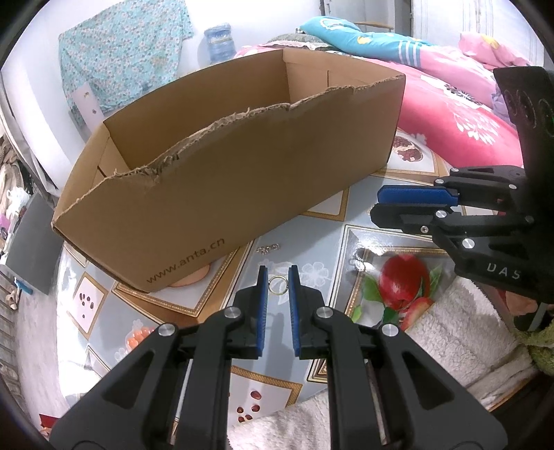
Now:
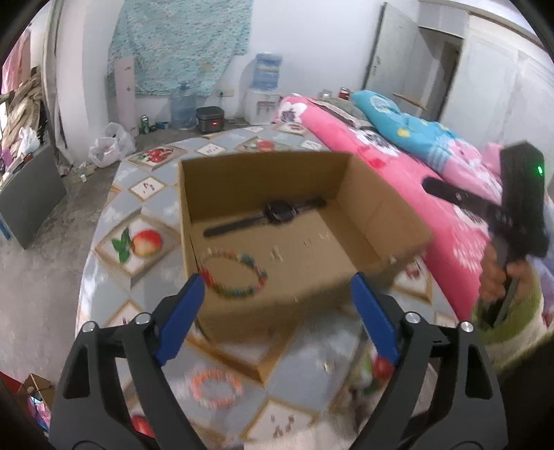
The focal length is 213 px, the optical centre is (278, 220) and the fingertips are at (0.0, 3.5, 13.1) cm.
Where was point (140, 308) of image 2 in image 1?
[91, 278]
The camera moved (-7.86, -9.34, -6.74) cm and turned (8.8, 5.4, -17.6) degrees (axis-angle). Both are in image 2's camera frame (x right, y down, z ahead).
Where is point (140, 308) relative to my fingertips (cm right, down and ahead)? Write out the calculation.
Match in image 1: (91, 278)
Lens distortion: too large to triangulate
Estimated depth ~ 21.4 cm
Right of the camera ~ -17.9 cm
Down from the camera ~ 11.4 cm
Offset = (right, down, depth) - fingertips = (-17.9, 11.4, 21.4) - (0.0, 3.5, 13.1) = (-17.9, 7.9, 8.3) cm
Between the fingers? no
